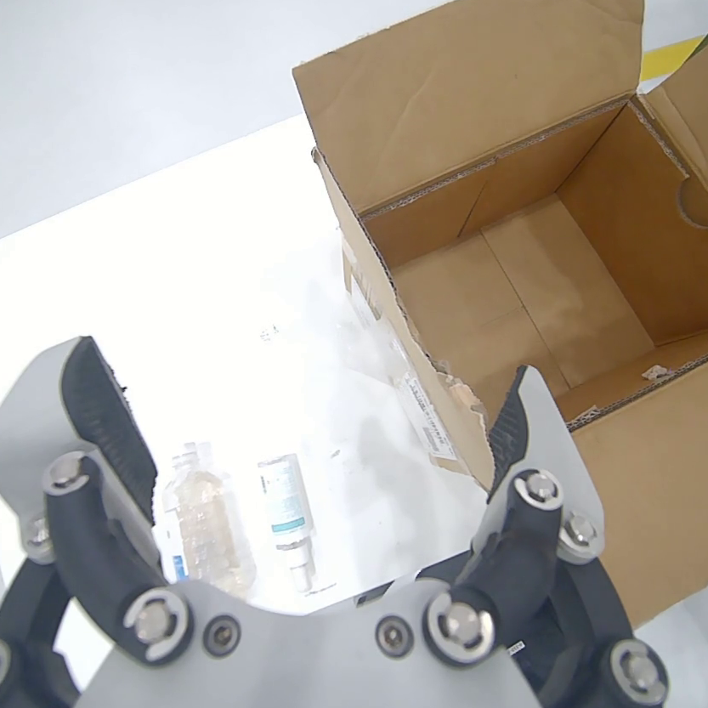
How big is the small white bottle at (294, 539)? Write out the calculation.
Actual span: about 14.5 cm
Edge pixels: (276, 457), (307, 592)
Span in pixels = sqrt((307 - 276)^2 + (592 - 457)^2) = 139 px
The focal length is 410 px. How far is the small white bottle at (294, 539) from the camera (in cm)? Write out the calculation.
Distance = focal length * actual span / span in pixels = 410 * 14.5 / 139 = 42.8 cm
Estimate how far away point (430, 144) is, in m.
0.337
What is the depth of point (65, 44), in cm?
126.8
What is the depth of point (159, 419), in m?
0.496
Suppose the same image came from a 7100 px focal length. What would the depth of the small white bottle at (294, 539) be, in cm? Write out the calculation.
Distance = focal length * actual span / span in pixels = 7100 * 14.5 / 139 = 740.6 cm
